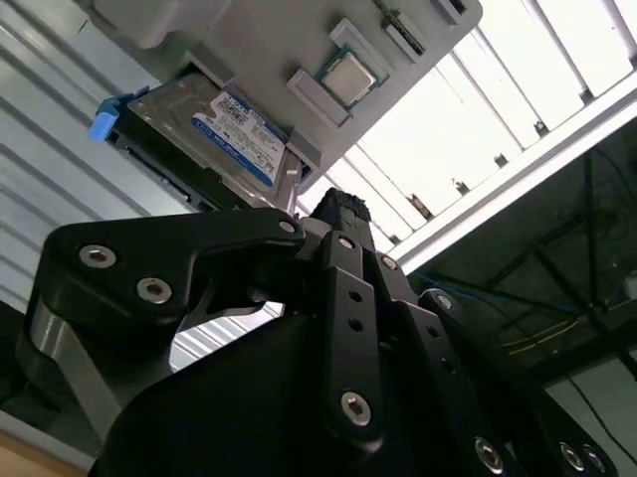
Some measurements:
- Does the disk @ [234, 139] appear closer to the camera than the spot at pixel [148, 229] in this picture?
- No.
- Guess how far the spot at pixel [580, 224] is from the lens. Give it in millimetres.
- 1272 mm.
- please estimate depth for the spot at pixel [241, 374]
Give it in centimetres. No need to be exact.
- 7 cm.
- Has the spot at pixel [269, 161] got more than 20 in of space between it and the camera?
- No.
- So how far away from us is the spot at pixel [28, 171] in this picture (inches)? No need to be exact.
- 14 in.
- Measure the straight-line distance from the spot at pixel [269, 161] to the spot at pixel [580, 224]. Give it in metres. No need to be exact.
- 1.35 m.
